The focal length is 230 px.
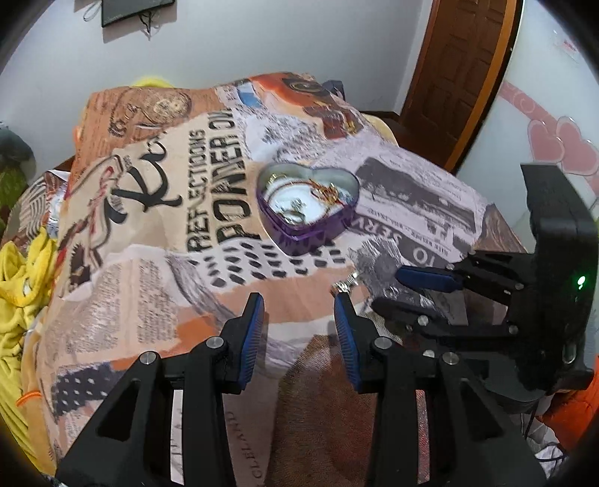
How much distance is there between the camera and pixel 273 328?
0.449 ft

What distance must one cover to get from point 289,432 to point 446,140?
206.5 cm

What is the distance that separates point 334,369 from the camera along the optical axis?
0.433 feet

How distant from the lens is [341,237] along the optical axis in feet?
0.70

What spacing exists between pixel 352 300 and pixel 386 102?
224.5cm

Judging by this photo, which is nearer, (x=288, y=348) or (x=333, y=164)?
(x=288, y=348)

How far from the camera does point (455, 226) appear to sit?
0.22 meters

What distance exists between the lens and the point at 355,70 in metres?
1.38

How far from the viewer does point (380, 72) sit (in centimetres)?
146.3

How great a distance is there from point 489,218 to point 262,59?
1.44m

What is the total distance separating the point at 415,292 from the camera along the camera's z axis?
17.7cm

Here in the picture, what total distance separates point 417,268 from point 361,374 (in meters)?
0.13

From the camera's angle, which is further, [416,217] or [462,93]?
[462,93]

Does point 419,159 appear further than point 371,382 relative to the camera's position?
Yes

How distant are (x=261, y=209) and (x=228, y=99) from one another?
1.833ft

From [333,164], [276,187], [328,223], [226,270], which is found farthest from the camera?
[333,164]

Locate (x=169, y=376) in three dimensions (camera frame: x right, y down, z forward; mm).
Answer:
(-47, 48, 62)

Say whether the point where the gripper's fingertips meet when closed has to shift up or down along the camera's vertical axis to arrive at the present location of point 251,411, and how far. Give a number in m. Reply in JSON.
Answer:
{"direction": "down", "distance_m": 0.054}

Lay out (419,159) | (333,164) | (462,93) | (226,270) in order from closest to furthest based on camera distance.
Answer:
(226,270), (333,164), (419,159), (462,93)

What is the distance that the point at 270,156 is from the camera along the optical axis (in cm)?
27.5

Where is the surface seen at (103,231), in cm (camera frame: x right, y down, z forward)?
(-19.7, -1.0, 16.8)

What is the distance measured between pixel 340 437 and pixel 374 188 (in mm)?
248

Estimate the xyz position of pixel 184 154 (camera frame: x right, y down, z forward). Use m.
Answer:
(-0.153, -0.114, 0.260)

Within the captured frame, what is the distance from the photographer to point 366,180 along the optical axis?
10.58 inches

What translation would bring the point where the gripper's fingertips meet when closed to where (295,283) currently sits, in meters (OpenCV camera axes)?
(-0.003, -0.002, 0.049)

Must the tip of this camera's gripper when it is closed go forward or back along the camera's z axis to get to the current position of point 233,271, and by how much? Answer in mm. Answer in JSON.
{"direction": "forward", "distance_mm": 33}

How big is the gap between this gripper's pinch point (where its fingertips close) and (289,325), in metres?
0.03
